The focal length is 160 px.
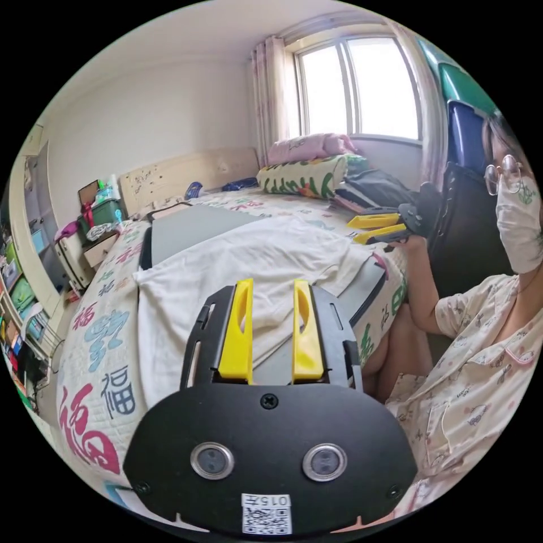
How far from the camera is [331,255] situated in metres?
0.364

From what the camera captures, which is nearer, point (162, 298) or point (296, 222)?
point (162, 298)

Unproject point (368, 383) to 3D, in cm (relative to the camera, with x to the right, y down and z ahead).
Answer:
(34.5, 39.2, 44.0)

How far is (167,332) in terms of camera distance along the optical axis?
23.3 cm

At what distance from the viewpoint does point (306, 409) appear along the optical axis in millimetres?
43

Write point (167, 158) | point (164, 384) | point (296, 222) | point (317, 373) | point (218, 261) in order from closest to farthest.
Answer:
point (317, 373)
point (164, 384)
point (218, 261)
point (296, 222)
point (167, 158)

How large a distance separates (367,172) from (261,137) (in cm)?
202.7

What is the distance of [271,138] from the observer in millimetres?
1659

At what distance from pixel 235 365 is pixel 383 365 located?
0.595 metres

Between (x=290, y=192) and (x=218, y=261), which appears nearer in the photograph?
(x=218, y=261)

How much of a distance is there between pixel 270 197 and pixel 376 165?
104.6 centimetres

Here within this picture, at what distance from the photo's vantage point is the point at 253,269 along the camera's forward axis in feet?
1.067

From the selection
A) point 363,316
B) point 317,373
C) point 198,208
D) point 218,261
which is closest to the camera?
point 317,373

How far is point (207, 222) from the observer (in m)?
0.747

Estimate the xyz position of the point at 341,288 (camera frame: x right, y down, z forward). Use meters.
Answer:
(0.129, 0.022, 0.288)

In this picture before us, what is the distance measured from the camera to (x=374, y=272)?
1.064ft

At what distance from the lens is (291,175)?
1149 millimetres

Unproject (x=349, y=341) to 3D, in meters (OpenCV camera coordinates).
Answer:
(0.039, 0.034, 0.073)

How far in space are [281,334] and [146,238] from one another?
94.2 centimetres

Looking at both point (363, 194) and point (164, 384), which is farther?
point (363, 194)

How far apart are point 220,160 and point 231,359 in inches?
110.76

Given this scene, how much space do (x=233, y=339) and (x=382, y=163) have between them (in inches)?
67.32

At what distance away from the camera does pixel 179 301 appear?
27.9 centimetres
